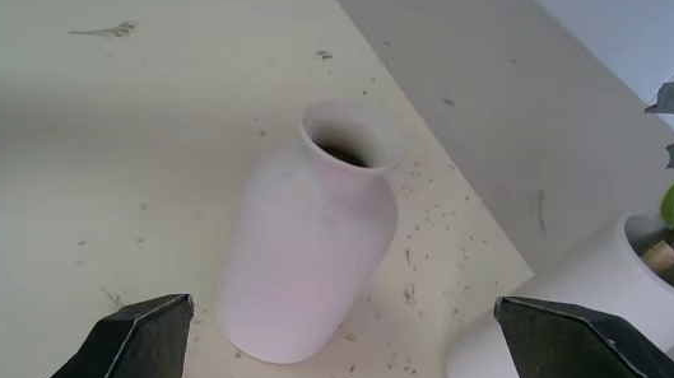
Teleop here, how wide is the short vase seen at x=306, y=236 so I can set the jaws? About 3 inches.
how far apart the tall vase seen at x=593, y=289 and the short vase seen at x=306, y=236 Close to 5 inches.
